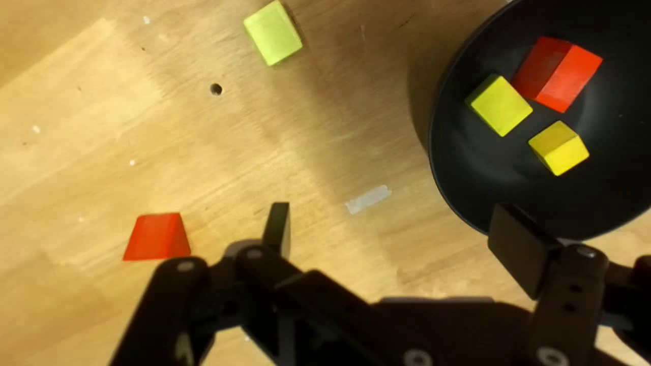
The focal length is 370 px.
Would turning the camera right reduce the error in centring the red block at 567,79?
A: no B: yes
B
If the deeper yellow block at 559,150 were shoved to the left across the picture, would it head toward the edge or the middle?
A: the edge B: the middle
B
